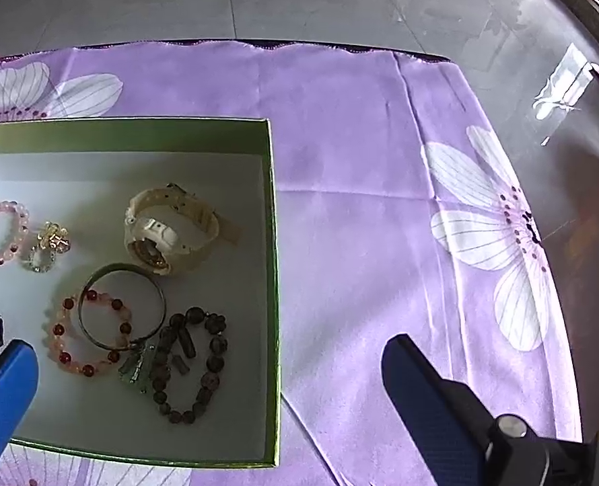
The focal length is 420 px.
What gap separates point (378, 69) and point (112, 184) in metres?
0.31

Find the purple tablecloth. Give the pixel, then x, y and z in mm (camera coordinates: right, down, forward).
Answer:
[388,203], at (75, -32, 341)

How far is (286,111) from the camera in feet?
1.21

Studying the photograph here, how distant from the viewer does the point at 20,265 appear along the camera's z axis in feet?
0.83

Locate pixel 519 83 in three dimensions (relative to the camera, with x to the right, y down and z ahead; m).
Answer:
(0.851, -0.563, 1.306)

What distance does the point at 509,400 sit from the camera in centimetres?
28.0

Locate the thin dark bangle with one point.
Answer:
(122, 307)

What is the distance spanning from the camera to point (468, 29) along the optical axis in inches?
55.41

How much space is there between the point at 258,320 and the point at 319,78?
0.26 metres

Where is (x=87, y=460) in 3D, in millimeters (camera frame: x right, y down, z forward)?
(-125, 141, 210)

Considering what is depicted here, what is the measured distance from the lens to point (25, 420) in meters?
0.21

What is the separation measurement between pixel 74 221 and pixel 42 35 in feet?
3.83

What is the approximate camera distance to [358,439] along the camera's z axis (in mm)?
251

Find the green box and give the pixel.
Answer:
[267, 257]

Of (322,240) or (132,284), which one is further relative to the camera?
(322,240)

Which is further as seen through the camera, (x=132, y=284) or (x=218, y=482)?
(x=132, y=284)

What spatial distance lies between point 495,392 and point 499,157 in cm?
23.8

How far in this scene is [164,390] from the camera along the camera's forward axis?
9.37 inches

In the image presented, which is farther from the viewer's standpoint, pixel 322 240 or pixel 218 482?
pixel 322 240

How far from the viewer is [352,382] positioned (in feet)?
0.88
